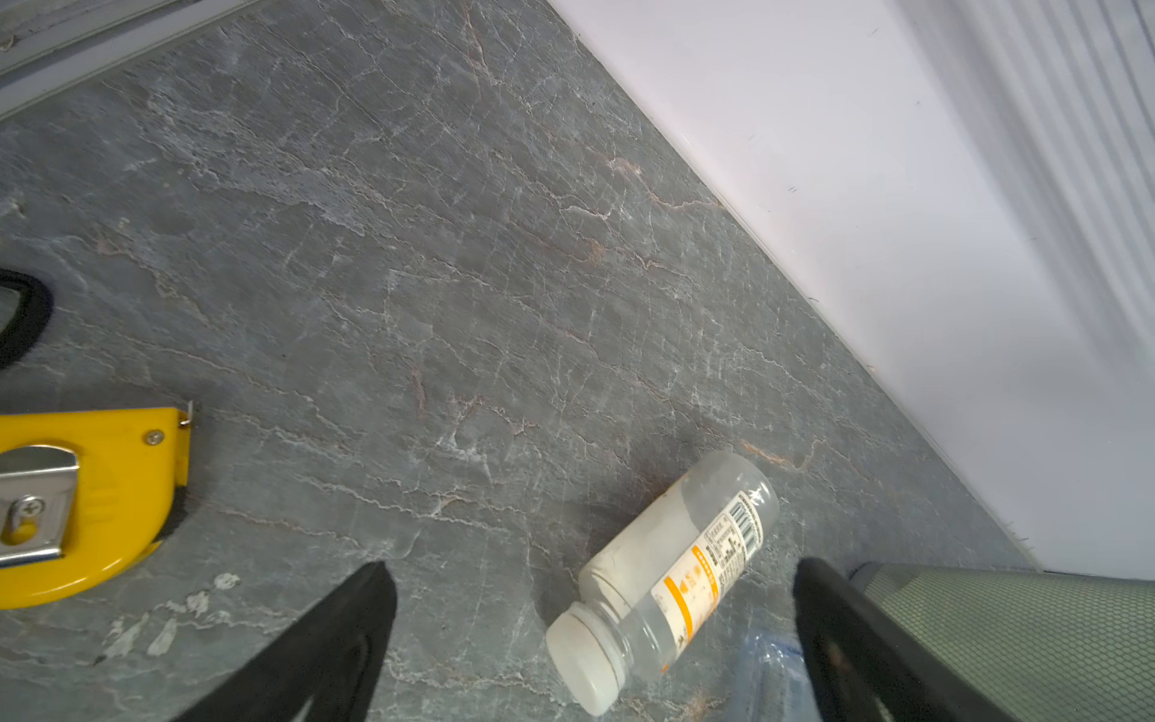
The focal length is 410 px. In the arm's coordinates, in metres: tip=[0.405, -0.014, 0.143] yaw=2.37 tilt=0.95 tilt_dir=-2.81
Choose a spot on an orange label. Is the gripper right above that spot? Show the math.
Orange label: at (675, 575)
Where the gripper would land: (438, 551)
Error right in the image ≈ 0.100 m
Error up in the image ≈ -0.011 m
Image right, in the arm's axes = (cos(yaw), sin(yaw)) = (cos(2.37), sin(2.37)) = (-0.717, 0.697)
Image up, in the arm's axes = (-sin(yaw), cos(yaw)) = (-0.697, -0.717)
Move = error right × image right + error up × image up = 0.100 × (-0.717, 0.697) + (-0.011) × (-0.697, -0.717) = (-0.064, 0.078) m
Goal = tip + move = (0.405, -0.014) + (-0.064, 0.078) = (0.341, 0.064) m
Distance to move = √((-0.064)² + 0.078²) = 0.101 m
Lined up (within 0.02 m)? 0.101 ≥ 0.02, so no
